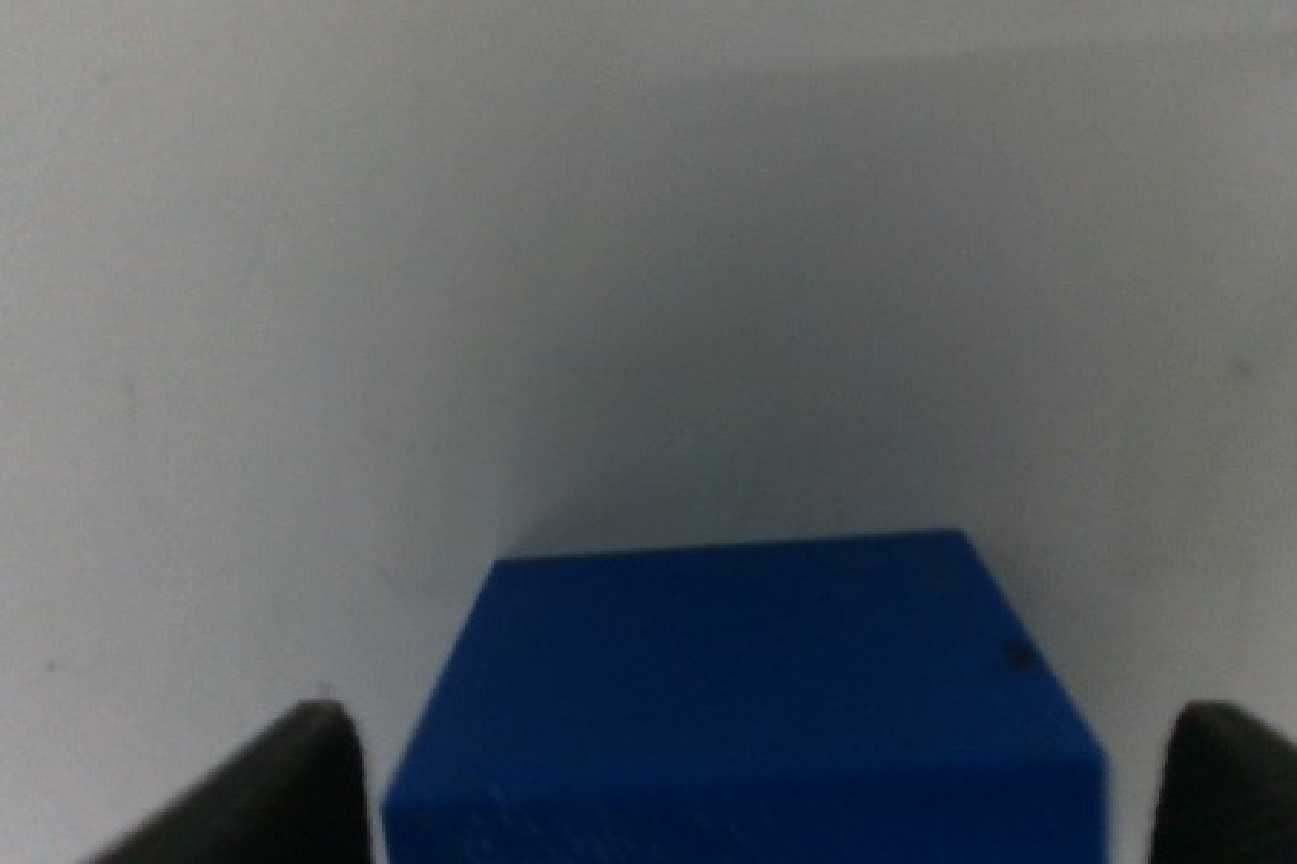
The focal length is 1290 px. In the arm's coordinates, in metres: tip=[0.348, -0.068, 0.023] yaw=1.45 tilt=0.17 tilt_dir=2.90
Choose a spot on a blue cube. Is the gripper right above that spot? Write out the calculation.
Blue cube: pixel (747, 753)
Going straight down, the gripper lands at: (749, 821)
Offset right in the picture ~ -0.001 m
Offset up in the picture ~ 0.012 m
Picture right, in the arm's axes = (cos(yaw), sin(yaw)) = (cos(1.45), sin(1.45)) = (0.121, 0.993)
Picture up, in the arm's axes = (-sin(yaw), cos(yaw)) = (-0.993, 0.121)
Move = offset right * picture right + offset up * picture up = -0.001 * (0.121, 0.993) + 0.012 * (-0.993, 0.121) = (-0.012, 0.000) m
New position = tip + move = (0.348, -0.068) + (-0.012, 0.000) = (0.336, -0.068) m
Distance to move = sqrt((-0.012)**2 + 0.000**2) = 0.012 m
Lined up (within 0.02 m)? 0.012 < 0.02, so yes
